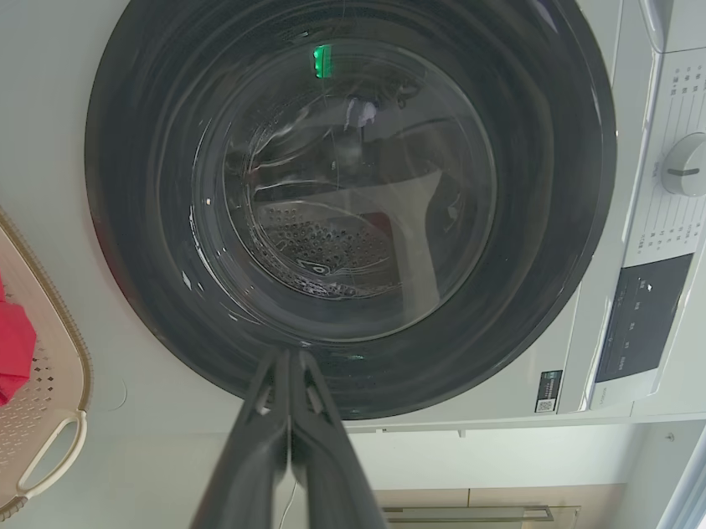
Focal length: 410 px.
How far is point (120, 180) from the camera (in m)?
0.366
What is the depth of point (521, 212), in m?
0.352
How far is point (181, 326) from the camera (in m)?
0.432
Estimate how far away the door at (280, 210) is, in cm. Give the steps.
Real size ≈ 44.1 cm
Edge pixels: (90, 210), (607, 210)
Size in the image = 607 − 90 = 517 px
Distance = focal length × real size / size in the image = 410 × 44.1 / 517 = 35.0 cm
